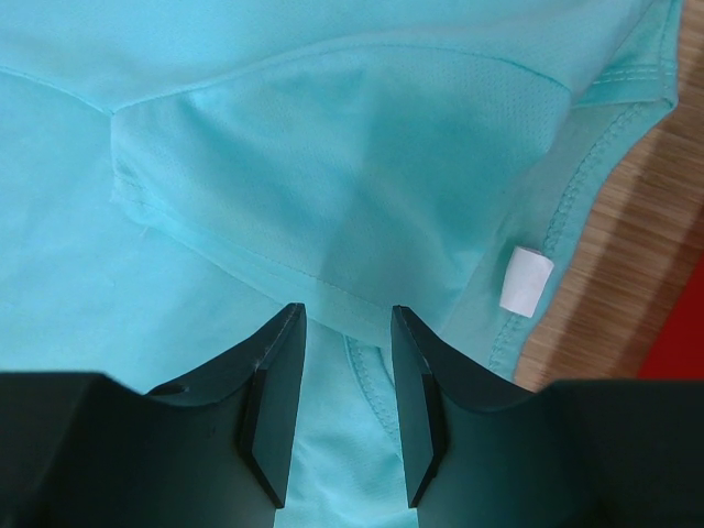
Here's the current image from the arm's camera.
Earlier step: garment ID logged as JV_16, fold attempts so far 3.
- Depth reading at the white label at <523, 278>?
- Relative to the camera, the white label at <523, 278> sits at a depth of 16.1 cm.
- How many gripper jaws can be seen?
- Two jaws
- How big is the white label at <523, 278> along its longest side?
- The physical length of the white label at <523, 278> comes to roughly 2.5 cm.
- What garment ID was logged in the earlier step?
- The logged garment ID was JV_16.
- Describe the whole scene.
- A light blue garment with visible stitched seams is spread over a brown, wood-grained surface, with a small white tag near its edge on the right. Two dark gripper jaws reach in from the bottom of the view. Part of something red shows at the right side.
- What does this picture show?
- It shows a robot gripper's dark jaws above a light blue piece of clothing lying on a wood-grained surface.
